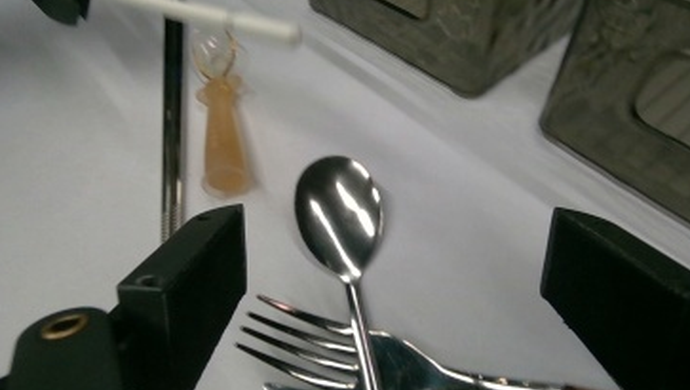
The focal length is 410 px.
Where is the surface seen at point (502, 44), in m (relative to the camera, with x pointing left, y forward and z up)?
(-0.077, 0.201, 0.074)

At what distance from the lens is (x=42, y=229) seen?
197mm

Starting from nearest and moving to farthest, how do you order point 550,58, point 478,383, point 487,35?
point 478,383 < point 487,35 < point 550,58

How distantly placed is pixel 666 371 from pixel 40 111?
0.312 m

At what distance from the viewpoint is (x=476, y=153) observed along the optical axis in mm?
195

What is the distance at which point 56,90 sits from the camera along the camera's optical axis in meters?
0.264

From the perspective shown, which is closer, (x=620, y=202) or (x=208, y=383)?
(x=208, y=383)

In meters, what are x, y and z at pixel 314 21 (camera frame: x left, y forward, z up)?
(0.020, 0.278, 0.116)

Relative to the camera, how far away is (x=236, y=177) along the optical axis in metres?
0.189

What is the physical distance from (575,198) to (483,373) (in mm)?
87

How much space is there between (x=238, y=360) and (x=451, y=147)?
132mm

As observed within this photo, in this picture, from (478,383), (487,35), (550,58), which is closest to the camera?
(478,383)

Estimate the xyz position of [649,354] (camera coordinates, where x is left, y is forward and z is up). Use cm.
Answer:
(-5.1, 6.7, -2.7)

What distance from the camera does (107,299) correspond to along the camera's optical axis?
170mm

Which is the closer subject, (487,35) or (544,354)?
(544,354)

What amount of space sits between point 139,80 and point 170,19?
6.4 centimetres

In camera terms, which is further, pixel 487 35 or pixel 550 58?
pixel 550 58

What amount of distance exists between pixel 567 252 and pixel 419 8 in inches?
6.26

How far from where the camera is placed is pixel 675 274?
0.066 metres

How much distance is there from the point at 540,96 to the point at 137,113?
224mm

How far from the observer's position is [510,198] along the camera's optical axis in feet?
0.583

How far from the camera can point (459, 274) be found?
15.9cm

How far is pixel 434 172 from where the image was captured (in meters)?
0.191
